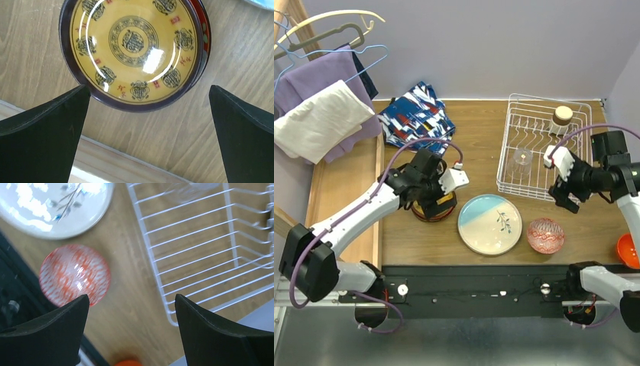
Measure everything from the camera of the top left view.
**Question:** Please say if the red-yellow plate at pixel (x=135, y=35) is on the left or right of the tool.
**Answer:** left

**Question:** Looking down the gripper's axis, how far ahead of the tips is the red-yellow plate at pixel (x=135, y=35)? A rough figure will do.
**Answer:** 0.09 m

